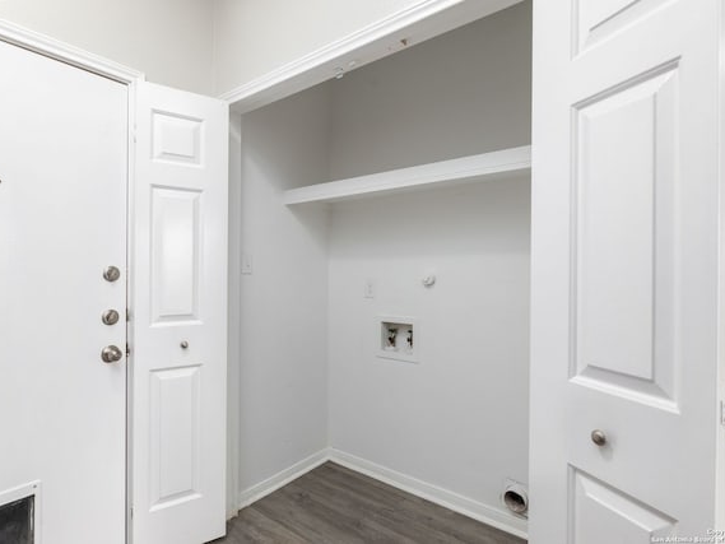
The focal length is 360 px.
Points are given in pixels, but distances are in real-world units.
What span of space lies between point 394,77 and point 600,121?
186cm

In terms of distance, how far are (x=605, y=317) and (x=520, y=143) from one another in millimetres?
1400

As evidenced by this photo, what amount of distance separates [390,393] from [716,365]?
1.89 meters

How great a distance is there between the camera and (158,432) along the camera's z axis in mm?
1535

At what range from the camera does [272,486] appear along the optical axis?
7.20 ft

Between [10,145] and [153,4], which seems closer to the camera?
[10,145]

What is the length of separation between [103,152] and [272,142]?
3.28ft

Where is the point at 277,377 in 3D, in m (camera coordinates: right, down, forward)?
(-0.55, 0.68, 2.27)

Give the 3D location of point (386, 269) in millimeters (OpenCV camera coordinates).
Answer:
(155, -17, 2365)

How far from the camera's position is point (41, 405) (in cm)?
129

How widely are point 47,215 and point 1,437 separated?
2.59 ft

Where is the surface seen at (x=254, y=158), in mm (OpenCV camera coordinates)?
(-654, -681, 2135)

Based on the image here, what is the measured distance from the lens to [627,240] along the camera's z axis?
755mm

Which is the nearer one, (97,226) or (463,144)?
(97,226)

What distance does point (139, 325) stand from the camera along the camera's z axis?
4.88 ft

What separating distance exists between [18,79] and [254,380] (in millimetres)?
1706

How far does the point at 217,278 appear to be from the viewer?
1.68 metres

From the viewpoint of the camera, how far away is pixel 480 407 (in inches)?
78.7

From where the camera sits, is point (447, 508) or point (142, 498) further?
point (447, 508)

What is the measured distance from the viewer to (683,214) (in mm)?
671

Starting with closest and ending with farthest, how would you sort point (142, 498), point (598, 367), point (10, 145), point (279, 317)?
point (598, 367), point (10, 145), point (142, 498), point (279, 317)

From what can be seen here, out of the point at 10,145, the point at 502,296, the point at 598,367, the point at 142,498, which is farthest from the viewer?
the point at 502,296

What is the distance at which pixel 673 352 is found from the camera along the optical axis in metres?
0.68
